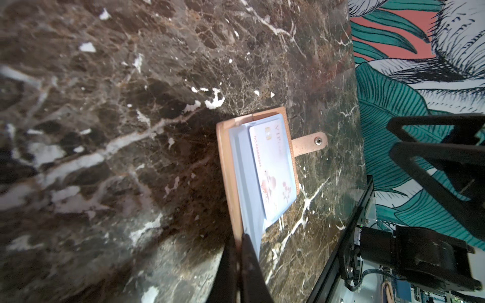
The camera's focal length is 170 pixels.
**Tell me whether the white credit card near (266, 134) sits left of the fingers. Reply YES or NO.**
NO.

**In the end effector's frame, what's the up/down move from the current aim to the white credit card near (266, 134)?**
Up: 0.024 m.

**How far does the hand have to reach forward to get level with the white credit card near (266, 134)?**
0.090 m.

